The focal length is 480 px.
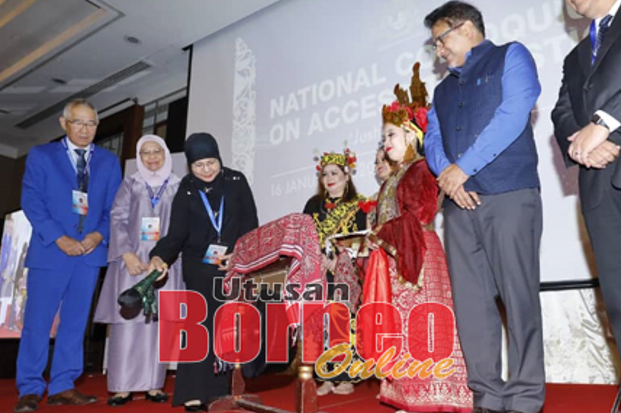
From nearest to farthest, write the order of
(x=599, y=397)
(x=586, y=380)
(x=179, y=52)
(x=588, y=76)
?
(x=588, y=76) → (x=599, y=397) → (x=586, y=380) → (x=179, y=52)

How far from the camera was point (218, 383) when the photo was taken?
8.35 feet

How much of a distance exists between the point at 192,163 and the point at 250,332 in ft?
3.34

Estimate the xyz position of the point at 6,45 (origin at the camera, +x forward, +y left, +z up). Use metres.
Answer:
(6.47, 3.89, 2.07)

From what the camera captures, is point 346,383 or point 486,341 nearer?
point 486,341

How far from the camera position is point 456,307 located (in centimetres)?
183

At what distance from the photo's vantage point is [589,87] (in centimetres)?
153

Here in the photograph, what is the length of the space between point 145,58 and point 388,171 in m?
4.54

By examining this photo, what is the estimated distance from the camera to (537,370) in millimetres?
1575

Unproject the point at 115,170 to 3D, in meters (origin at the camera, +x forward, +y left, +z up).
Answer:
(3.33, 1.31, 0.24)

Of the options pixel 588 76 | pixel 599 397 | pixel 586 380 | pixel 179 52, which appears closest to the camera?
pixel 588 76

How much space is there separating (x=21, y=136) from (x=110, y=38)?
4362 millimetres

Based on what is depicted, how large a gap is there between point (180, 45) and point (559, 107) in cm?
528

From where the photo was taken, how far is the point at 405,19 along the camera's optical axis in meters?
3.97

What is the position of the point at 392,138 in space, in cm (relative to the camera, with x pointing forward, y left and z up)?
(232, -41, 34)

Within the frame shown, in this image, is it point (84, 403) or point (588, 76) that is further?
point (84, 403)

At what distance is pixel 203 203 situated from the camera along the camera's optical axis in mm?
2705

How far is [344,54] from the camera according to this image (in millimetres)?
4353

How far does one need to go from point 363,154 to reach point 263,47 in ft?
6.60

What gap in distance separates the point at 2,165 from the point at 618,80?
10.4 meters

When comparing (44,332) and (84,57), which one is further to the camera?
(84,57)

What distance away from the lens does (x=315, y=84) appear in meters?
4.54

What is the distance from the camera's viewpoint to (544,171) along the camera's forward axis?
10.1 feet
